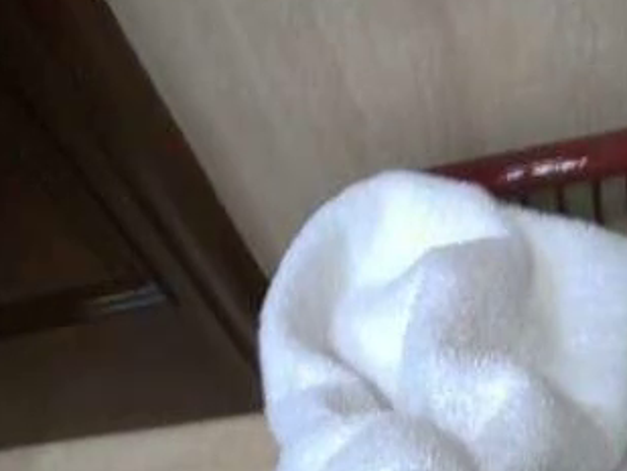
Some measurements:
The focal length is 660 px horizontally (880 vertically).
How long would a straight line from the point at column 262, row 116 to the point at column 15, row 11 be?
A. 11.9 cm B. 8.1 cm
A. 11.9 cm

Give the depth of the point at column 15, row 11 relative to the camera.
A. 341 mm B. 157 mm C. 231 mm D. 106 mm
A. 341 mm

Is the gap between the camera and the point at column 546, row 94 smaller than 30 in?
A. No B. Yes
B. Yes

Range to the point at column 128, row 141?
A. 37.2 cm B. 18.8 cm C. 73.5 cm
A. 37.2 cm

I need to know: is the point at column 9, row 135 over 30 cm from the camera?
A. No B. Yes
B. Yes

